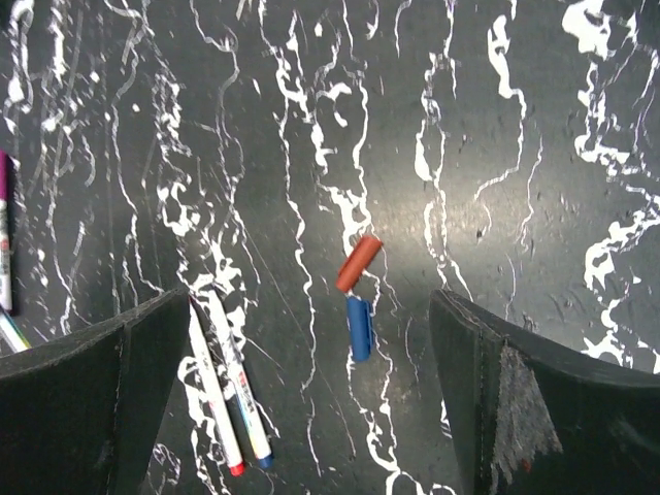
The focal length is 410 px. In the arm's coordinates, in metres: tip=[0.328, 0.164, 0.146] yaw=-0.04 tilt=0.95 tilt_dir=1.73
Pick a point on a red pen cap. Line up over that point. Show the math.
Red pen cap: pixel (358, 263)
Spot straight below the gripper: (365, 284)
Error right in the image ≈ -0.004 m
Error up in the image ≈ 0.014 m
Image right, in the arm's axes = (cos(yaw), sin(yaw)) = (cos(-0.04), sin(-0.04)) = (0.999, -0.040)
Image up, in the arm's axes = (-sin(yaw), cos(yaw)) = (0.040, 0.999)
Move = error right × image right + error up × image up = -0.004 × (0.999, -0.040) + 0.014 × (0.040, 0.999) = (-0.003, 0.014) m
Target = tip + move = (0.328, 0.164) + (-0.003, 0.014) = (0.325, 0.178) m
Distance to move = √((-0.003)² + 0.014²) = 0.014 m
Lined up before moving (within 0.02 m)? 0.014 < 0.02, so yes
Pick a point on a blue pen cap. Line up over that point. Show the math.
Blue pen cap: pixel (360, 328)
Spot straight below the gripper: (365, 284)
Error right in the image ≈ -0.002 m
Error up in the image ≈ -0.029 m
Image right, in the arm's axes = (cos(yaw), sin(yaw)) = (cos(-0.04), sin(-0.04)) = (0.999, -0.040)
Image up, in the arm's axes = (-sin(yaw), cos(yaw)) = (0.040, 0.999)
Move = error right × image right + error up × image up = -0.002 × (0.999, -0.040) + (-0.029) × (0.040, 0.999) = (-0.003, -0.029) m
Target = tip + move = (0.328, 0.164) + (-0.003, -0.029) = (0.325, 0.135) m
Distance to move = √((-0.003)² + (-0.029)²) = 0.029 m
Lined up before moving (within 0.02 m)? 0.029 ≥ 0.02, so no
